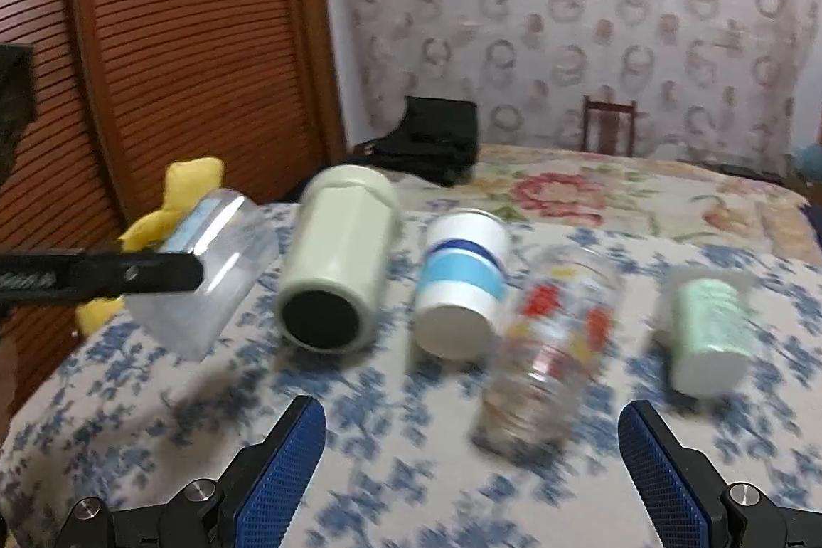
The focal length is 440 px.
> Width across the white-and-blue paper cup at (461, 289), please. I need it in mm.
54
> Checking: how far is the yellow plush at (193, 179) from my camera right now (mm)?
627
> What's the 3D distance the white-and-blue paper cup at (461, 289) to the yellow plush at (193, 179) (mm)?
628
